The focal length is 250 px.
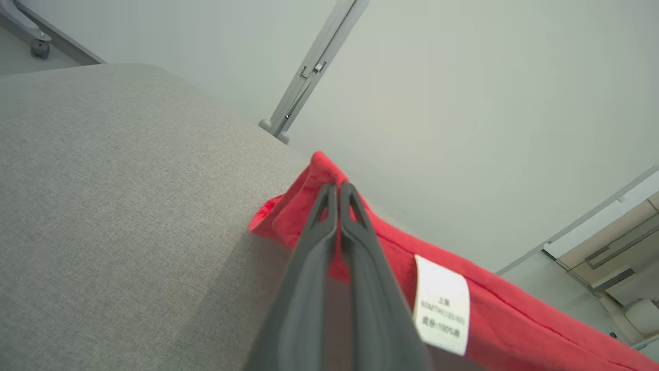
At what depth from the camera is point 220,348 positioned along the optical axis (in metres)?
0.20

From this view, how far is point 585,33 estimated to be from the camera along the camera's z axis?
23.41 inches

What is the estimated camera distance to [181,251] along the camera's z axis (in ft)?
0.76

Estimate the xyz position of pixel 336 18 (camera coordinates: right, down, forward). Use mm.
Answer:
(18, -422, 661)

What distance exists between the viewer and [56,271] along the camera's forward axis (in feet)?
0.58

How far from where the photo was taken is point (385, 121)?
760 mm

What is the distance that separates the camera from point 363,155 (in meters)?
0.81

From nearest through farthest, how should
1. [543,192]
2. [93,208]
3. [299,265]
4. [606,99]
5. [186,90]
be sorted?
[299,265] < [93,208] < [186,90] < [606,99] < [543,192]

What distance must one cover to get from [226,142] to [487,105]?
69.1 cm

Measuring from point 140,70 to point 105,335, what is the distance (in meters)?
0.40

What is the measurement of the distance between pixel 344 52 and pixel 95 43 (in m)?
0.80

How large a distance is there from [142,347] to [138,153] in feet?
0.65

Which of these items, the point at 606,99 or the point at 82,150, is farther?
the point at 606,99

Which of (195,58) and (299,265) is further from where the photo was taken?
(195,58)

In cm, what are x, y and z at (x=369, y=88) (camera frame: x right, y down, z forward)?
(11.7, -26.0, 73.1)

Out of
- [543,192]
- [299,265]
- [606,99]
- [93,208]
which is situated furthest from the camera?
[543,192]

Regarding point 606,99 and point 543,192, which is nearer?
point 606,99

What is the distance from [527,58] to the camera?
2.091 ft

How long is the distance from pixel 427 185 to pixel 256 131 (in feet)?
1.91

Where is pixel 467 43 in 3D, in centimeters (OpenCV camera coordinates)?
(36.0, -35.3, 64.8)

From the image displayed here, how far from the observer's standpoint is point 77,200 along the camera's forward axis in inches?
8.35

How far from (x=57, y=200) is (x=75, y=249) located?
1.98 inches

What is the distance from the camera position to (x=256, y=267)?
0.865 ft
